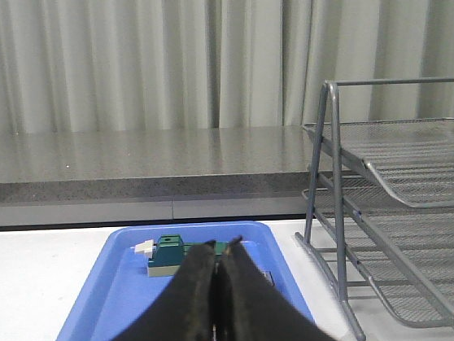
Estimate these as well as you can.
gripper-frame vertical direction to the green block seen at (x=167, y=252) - Down.
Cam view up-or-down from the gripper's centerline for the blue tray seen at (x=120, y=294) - Down.
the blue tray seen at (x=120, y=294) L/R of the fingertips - Left.
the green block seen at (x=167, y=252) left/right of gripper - Left.
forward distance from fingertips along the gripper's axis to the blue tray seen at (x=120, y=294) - 13.4 inches.
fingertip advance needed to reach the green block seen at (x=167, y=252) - 15.2 inches.
